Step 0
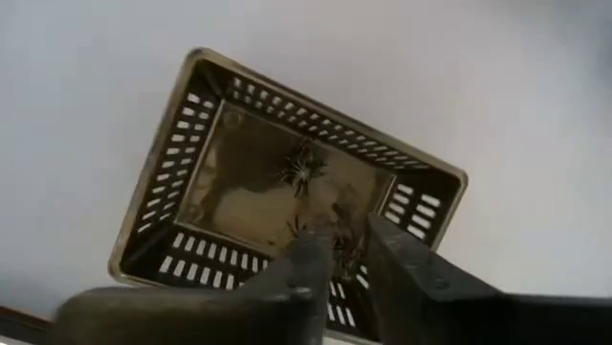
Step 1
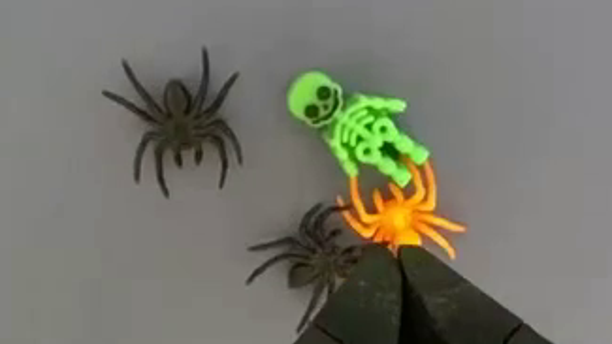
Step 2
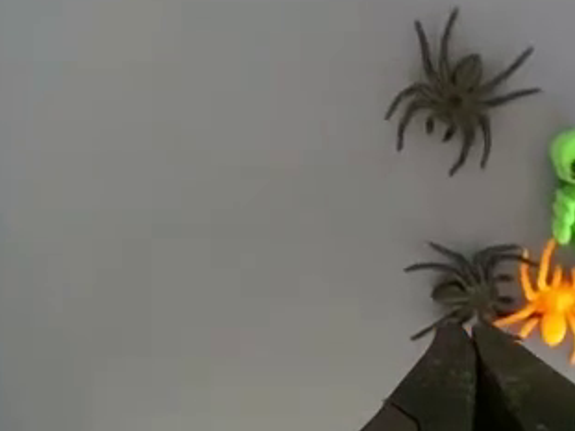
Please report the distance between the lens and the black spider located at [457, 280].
About 0.145 meters.
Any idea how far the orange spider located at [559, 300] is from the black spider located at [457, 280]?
About 0.026 meters.
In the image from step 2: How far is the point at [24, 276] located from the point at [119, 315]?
About 0.025 meters.
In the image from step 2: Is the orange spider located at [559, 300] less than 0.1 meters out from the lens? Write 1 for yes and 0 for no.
0
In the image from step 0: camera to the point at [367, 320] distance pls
About 0.186 meters.
